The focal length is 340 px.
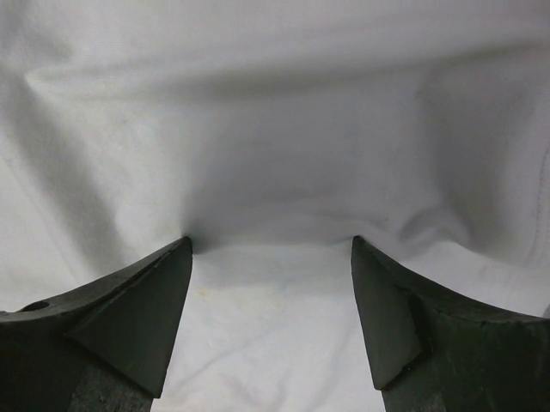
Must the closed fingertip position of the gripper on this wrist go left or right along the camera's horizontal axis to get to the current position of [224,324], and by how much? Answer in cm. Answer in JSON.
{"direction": "left", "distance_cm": 2.6}

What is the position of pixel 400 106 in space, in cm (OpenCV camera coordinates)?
(4.0, -3.3, 11.4)

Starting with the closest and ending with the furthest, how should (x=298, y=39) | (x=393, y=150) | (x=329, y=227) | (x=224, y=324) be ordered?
(x=298, y=39), (x=393, y=150), (x=329, y=227), (x=224, y=324)

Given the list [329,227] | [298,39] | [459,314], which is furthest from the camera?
[329,227]

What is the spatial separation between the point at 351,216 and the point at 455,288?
0.071 m

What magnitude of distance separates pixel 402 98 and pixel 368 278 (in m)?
0.062

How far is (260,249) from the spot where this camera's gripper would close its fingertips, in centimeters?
0.5

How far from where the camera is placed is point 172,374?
0.213 meters

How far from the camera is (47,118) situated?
4.60 inches

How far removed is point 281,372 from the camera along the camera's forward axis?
210mm

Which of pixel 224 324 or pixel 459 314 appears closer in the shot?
pixel 459 314

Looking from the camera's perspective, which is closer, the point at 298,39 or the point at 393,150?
the point at 298,39

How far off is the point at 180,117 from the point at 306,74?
0.148 ft

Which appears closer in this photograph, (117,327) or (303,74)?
(117,327)

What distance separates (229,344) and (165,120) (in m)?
0.134

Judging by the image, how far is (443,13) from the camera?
0.098 m

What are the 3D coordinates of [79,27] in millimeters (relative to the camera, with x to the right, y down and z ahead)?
(-61, -54, 101)

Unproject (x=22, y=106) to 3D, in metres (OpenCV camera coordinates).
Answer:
(-0.089, -0.034, 0.114)

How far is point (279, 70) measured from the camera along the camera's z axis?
0.353ft

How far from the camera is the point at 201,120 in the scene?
117 millimetres

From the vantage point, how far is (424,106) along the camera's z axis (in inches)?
4.47

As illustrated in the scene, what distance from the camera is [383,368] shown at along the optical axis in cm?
9.9

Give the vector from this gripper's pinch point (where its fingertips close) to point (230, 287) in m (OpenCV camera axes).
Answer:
(-0.020, 0.023, 0.017)

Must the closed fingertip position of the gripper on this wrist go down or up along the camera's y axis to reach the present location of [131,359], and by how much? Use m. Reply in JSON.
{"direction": "down", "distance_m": 0.023}

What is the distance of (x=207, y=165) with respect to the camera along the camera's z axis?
0.417ft

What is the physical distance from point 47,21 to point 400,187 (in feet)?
0.427
